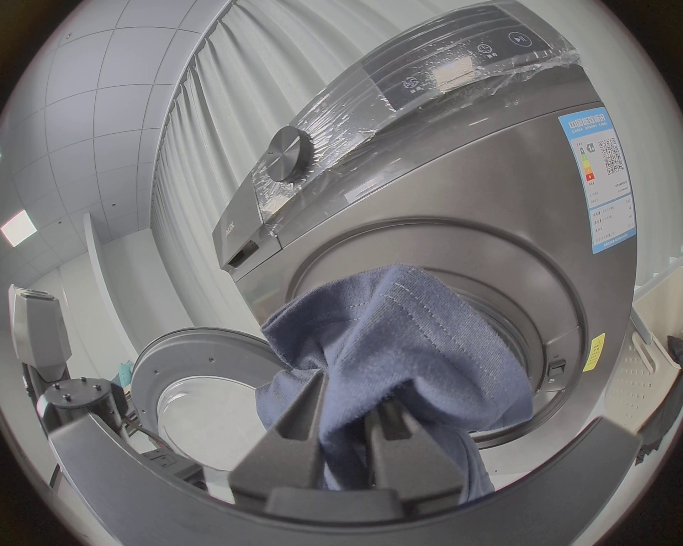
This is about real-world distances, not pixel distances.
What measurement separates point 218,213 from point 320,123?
4.433 feet

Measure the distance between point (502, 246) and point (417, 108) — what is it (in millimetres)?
124

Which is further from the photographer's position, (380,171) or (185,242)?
(185,242)

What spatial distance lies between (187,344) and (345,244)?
1.036ft

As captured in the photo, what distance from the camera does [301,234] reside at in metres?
0.211

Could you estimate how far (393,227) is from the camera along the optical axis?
0.527ft

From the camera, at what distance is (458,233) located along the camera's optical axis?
13.5 cm

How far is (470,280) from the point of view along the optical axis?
0.486 ft

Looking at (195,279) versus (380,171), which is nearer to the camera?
(380,171)

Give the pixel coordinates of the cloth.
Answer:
(399, 335)

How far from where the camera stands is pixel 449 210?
5.08 inches

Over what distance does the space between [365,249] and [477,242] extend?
0.344 feet

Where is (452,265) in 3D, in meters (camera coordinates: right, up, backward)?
(0.099, 0.006, -0.151)

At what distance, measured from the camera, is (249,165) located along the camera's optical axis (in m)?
0.862

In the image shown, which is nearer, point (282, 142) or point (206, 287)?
point (282, 142)

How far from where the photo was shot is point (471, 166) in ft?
0.347

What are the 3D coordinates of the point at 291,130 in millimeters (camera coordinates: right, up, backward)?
(-51, 142, -153)

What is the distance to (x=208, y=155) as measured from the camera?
3.289 feet
